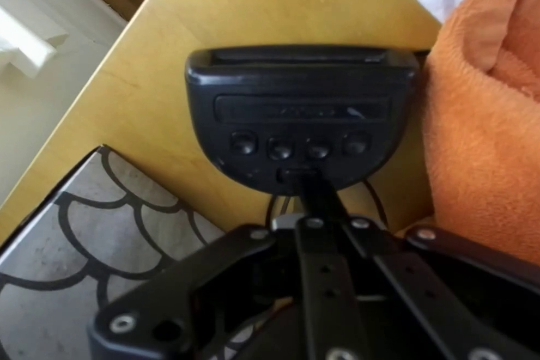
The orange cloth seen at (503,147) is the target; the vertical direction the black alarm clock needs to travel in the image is down.
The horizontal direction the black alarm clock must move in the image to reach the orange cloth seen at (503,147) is right.
